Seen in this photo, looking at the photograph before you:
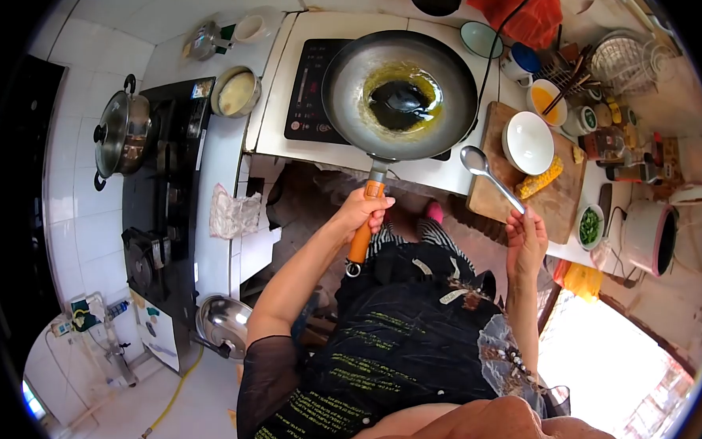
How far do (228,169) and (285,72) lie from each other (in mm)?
324

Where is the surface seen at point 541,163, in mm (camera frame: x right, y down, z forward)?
(467, -142, 456)

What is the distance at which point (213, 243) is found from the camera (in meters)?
0.686

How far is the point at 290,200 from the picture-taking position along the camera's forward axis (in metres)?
1.421

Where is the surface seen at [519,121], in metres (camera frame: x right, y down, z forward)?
(0.398, -0.237, 0.443)

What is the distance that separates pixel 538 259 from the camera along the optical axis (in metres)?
0.290

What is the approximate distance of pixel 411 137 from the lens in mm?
507

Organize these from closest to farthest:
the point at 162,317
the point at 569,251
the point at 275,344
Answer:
1. the point at 275,344
2. the point at 569,251
3. the point at 162,317

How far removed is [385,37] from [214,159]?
0.575m

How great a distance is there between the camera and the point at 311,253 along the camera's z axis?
0.392m

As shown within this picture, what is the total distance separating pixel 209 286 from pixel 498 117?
3.379ft

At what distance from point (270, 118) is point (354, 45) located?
30.1 cm

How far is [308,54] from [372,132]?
0.972 ft

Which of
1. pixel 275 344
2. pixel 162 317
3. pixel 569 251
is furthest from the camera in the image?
pixel 162 317

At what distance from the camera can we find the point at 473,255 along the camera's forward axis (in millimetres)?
1296

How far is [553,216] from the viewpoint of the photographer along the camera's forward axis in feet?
1.691

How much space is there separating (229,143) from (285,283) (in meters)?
0.479

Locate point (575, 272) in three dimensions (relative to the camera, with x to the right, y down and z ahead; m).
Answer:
(1.095, 0.246, 0.785)

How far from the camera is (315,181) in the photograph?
1.335 meters

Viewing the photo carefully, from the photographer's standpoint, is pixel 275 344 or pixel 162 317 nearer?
pixel 275 344

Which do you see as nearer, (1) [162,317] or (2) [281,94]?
(2) [281,94]

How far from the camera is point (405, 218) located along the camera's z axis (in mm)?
1350
